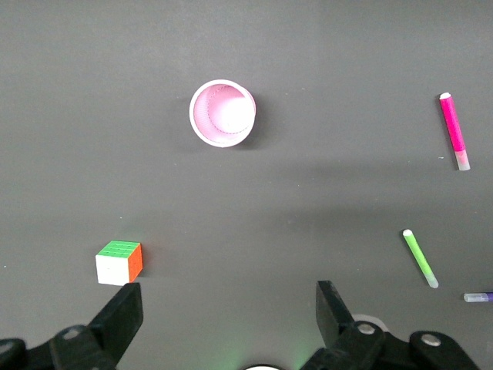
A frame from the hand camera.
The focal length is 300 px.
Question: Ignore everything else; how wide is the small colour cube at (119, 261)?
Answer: Roughly 8.2 centimetres.

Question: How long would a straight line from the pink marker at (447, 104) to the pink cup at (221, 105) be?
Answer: Roughly 35.7 centimetres.

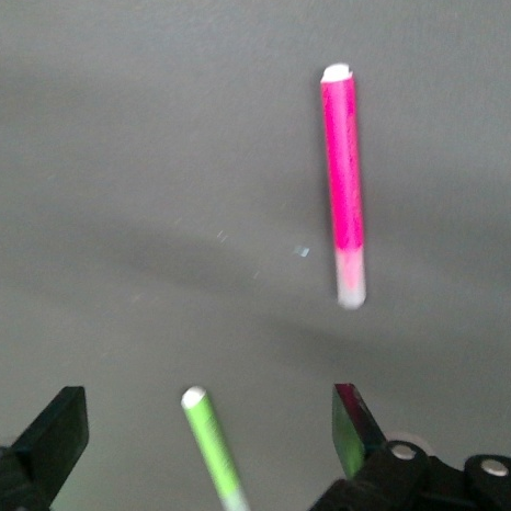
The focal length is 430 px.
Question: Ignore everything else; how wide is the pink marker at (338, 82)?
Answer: Roughly 1.6 centimetres.

